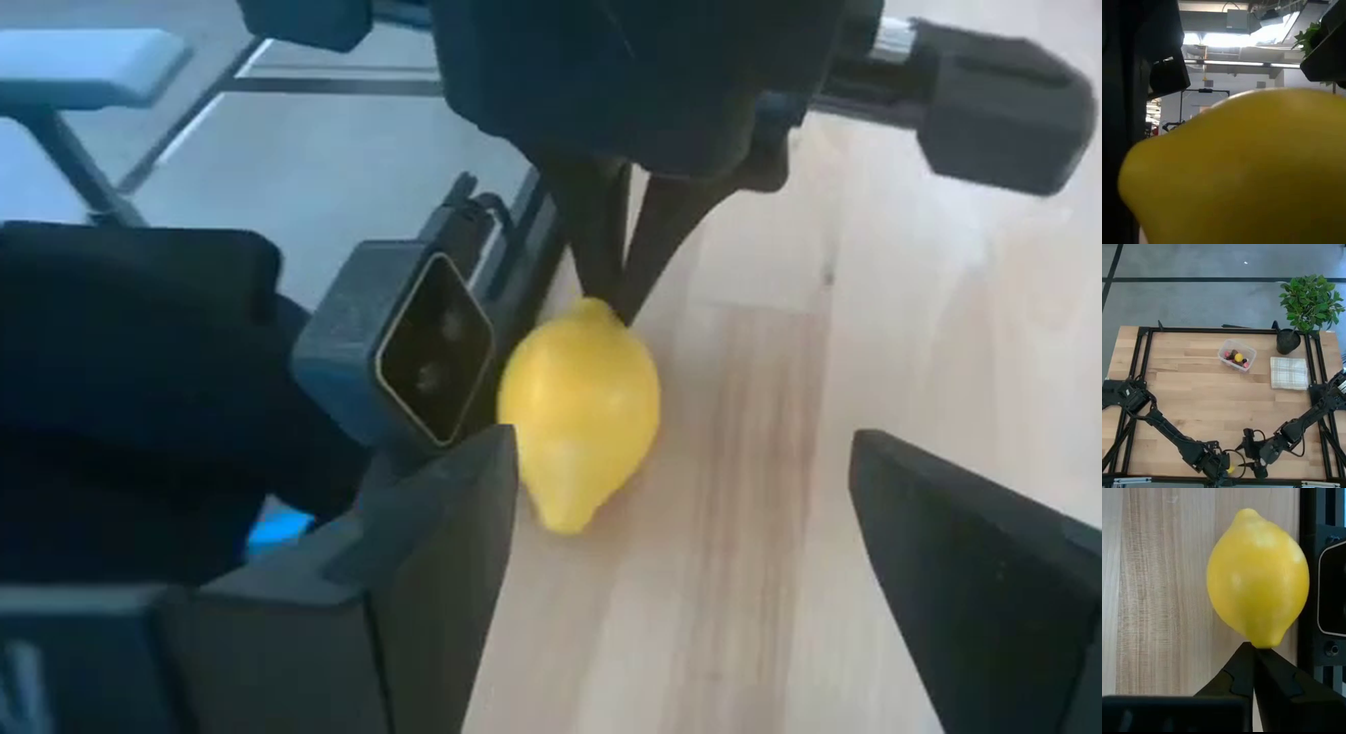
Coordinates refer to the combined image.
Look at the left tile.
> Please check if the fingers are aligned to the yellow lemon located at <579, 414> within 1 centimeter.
No
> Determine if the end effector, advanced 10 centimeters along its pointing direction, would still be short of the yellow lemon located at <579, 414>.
No
